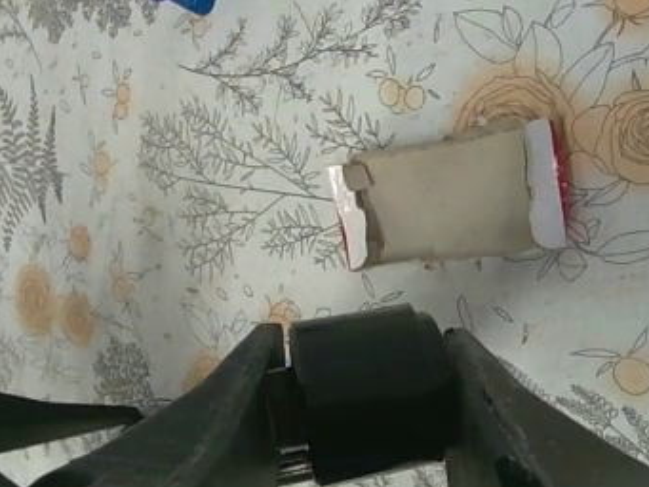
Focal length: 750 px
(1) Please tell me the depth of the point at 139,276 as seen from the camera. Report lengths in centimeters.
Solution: 34.8 centimeters.
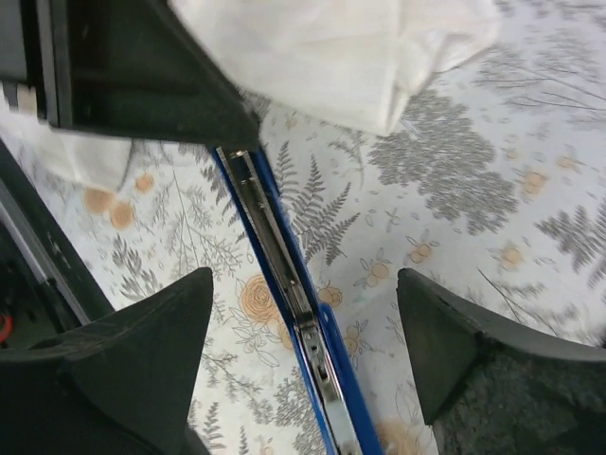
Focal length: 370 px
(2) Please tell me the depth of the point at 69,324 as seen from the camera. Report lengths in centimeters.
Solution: 35.5 centimeters.
